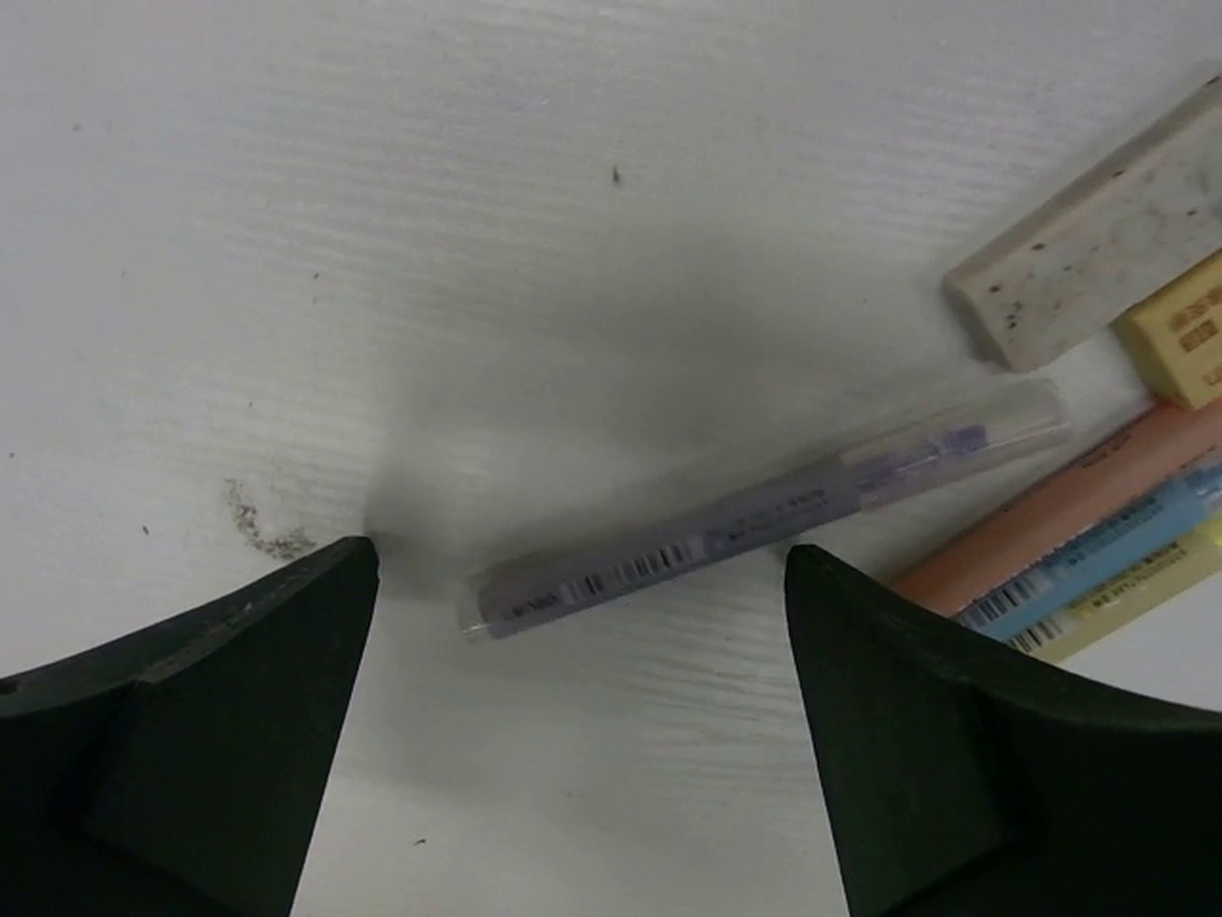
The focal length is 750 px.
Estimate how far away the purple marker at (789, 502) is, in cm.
14.6
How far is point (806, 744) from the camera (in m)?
0.169
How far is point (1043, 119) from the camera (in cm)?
11.9
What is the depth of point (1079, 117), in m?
0.119
